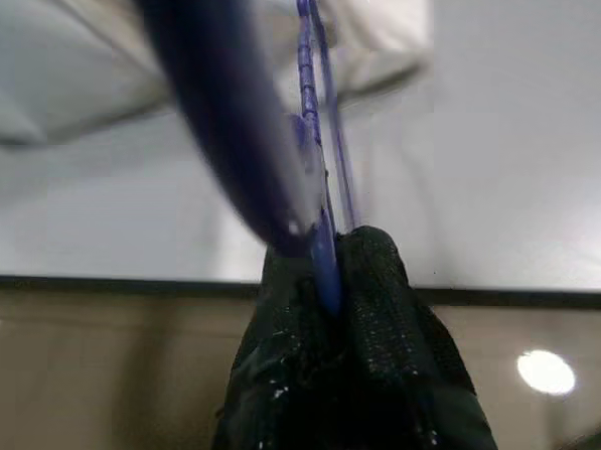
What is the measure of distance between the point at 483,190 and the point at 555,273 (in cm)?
4.7

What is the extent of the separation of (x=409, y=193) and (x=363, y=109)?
63 millimetres

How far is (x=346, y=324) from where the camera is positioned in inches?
2.63

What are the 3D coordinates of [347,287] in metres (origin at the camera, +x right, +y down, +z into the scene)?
(0.008, 0.011, 0.071)

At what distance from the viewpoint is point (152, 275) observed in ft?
0.63

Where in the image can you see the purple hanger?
(314, 135)

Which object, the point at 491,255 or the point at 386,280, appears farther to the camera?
the point at 491,255

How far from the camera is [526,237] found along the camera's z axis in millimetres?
173

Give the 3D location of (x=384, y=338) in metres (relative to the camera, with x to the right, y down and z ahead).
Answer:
(0.012, 0.017, 0.061)

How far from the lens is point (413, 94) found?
0.765 ft

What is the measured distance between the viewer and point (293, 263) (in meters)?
0.07

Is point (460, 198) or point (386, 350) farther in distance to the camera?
point (460, 198)

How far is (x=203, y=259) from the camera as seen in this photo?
0.19 metres

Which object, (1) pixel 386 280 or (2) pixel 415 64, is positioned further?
(2) pixel 415 64

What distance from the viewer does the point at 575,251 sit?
167 millimetres

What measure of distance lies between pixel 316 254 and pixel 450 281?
0.11 m

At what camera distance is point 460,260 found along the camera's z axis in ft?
0.56

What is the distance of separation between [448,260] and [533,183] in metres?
0.06
